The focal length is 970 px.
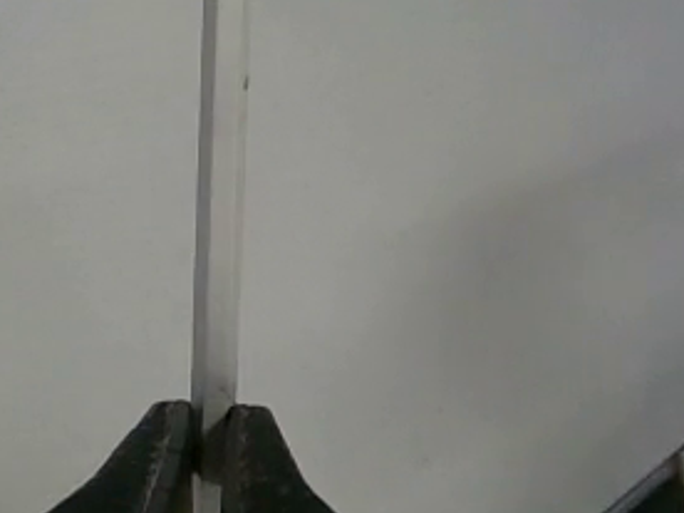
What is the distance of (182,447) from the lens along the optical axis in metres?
0.125

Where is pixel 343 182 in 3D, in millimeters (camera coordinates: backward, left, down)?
(-428, 0, -32)

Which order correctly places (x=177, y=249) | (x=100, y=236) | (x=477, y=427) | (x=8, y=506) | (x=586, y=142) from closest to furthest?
(x=8, y=506)
(x=100, y=236)
(x=177, y=249)
(x=477, y=427)
(x=586, y=142)

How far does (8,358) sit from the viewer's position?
31.0 centimetres

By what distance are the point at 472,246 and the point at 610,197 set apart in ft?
0.447

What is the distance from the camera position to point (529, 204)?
0.528 metres

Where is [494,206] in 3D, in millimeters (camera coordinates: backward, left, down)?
(-506, -76, -24)

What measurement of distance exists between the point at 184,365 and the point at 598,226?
30.4 cm

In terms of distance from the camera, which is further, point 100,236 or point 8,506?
point 100,236

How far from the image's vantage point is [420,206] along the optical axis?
46.3 centimetres

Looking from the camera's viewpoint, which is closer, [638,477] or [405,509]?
[405,509]

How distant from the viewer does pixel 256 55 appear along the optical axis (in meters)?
0.394

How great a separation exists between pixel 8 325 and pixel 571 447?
34.7 centimetres

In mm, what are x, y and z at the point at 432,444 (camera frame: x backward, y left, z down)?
(-464, -43, 90)

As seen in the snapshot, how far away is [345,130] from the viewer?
0.430 m

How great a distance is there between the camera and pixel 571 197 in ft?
1.831

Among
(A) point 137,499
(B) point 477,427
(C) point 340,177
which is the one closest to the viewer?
(A) point 137,499

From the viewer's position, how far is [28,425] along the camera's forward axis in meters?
0.314

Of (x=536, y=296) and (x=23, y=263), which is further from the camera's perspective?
(x=536, y=296)

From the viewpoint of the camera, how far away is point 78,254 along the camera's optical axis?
33.1cm

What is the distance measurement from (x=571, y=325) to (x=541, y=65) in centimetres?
14.3

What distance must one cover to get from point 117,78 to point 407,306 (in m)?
0.178

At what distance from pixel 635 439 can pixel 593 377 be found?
0.206 ft
